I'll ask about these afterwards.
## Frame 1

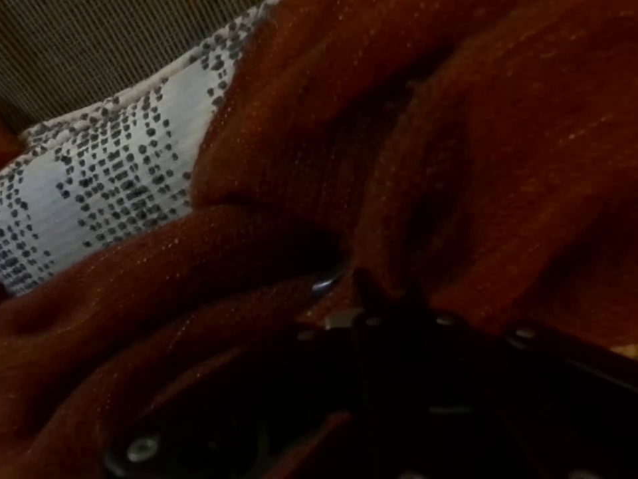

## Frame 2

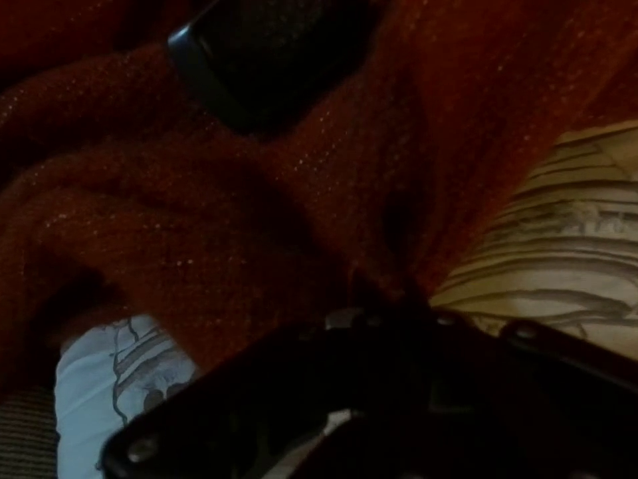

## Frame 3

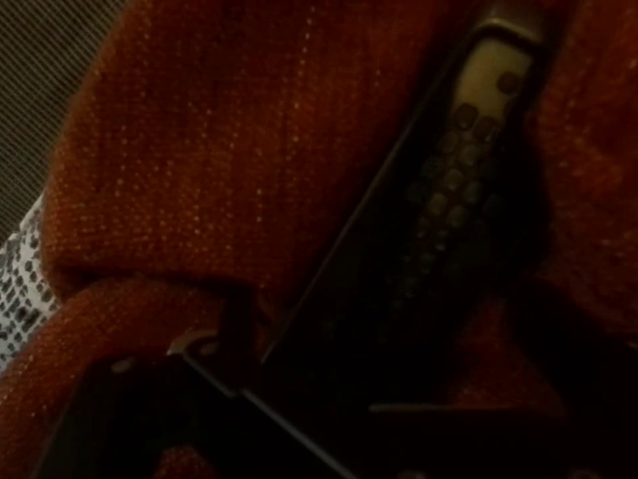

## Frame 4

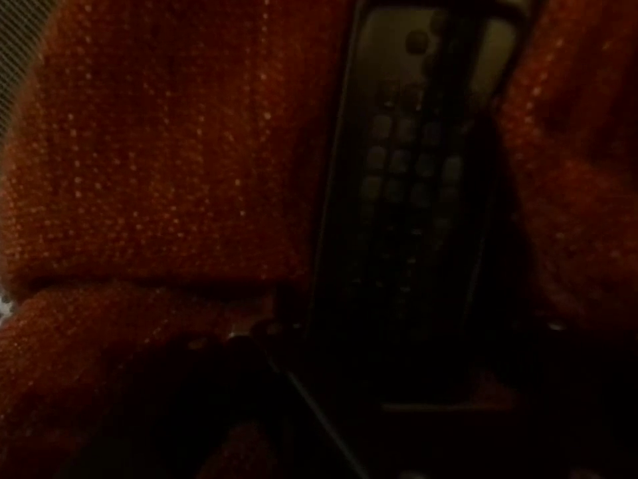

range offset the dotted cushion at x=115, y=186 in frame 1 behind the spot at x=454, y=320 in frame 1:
16.1 centimetres
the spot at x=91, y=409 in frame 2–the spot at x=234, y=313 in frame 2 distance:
10.1 centimetres
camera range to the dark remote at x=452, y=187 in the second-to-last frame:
14.9 centimetres
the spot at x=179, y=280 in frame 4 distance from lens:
14.8 centimetres
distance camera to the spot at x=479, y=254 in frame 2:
20.6 centimetres
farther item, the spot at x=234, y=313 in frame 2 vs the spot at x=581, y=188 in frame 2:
the spot at x=581, y=188 in frame 2
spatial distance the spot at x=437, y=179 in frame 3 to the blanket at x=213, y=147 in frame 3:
7.0 centimetres
